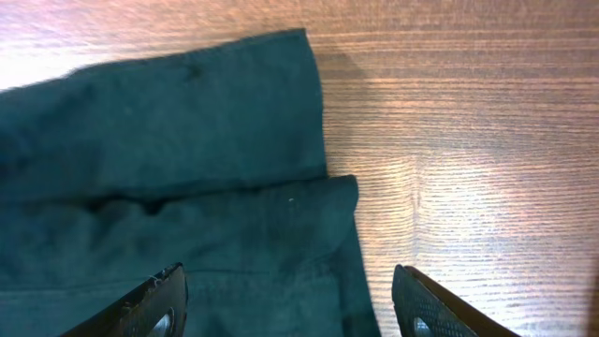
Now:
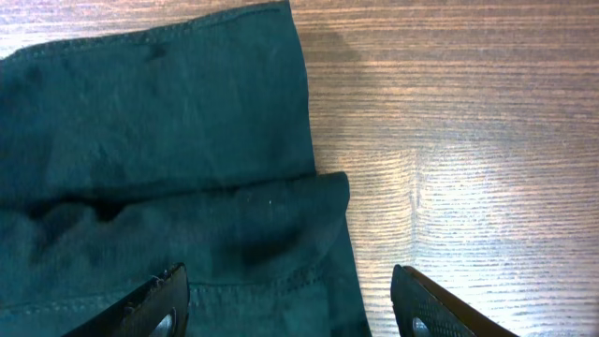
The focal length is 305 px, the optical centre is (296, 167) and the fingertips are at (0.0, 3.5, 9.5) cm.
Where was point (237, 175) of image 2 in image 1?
[261, 177]
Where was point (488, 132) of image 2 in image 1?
[480, 140]
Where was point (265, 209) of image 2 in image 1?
[285, 207]
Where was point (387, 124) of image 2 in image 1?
[390, 133]
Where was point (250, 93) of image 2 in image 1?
[273, 107]
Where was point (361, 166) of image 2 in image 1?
[367, 170]
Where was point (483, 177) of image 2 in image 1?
[477, 180]
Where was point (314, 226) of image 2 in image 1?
[326, 223]
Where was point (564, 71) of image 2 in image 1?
[546, 87]
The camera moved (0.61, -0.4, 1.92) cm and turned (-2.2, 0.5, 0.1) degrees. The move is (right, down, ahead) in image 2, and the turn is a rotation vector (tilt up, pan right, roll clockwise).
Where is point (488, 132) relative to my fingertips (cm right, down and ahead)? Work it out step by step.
Same point in image 1: (480, 140)
Lens distortion: small
With the camera's turn undone = (480, 140) rotated by (2.2, -0.5, -0.1) degrees = (477, 128)
Disparity in x = 477 - 488 = -11 px
Pixels from centre = 477 - 296 = 181 px
Depth = (focal length · move right - pixels from centre · move ahead) / disparity = (305 · 0.61 - 181 · 1.92) / (-11) = (186.05 - 347.52) / (-11) = -161.47 / (-11) = 14.7 cm
Right of the camera = (x - centre x) · depth / focal length = (488 - 296) · 14.7 / 305 = 9.3 cm
Down from the camera = (y - centre y) · depth / focal length = (132 - 167) · 14.7 / 305 = -1.7 cm
From the fingertips = (right, down, depth) - fingertips = (9.3, -1.7, 14.7) - (0.0, 3.5, 9.5) = (9.3, -5.2, 5.2) cm
Between the fingers? no
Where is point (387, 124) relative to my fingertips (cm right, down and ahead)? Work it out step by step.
Same point in image 1: (390, 133)
Lens distortion: small
With the camera's turn undone = (390, 133) rotated by (2.2, -0.5, -0.1) degrees = (387, 121)
Disparity in y = 121 - 124 = -3 px, too small to triangulate
Estimated depth ≈ 15.3 cm
Right of the camera = (x - centre x) · depth / focal length = (387 - 296) · 15.3 / 305 = 4.6 cm
Down from the camera = (y - centre y) · depth / focal length = (124 - 167) · 15.3 / 305 = -2.2 cm
From the fingertips = (right, down, depth) - fingertips = (4.6, -2.2, 15.3) - (0.0, 3.5, 9.5) = (4.6, -5.7, 5.8) cm
Between the fingers? no
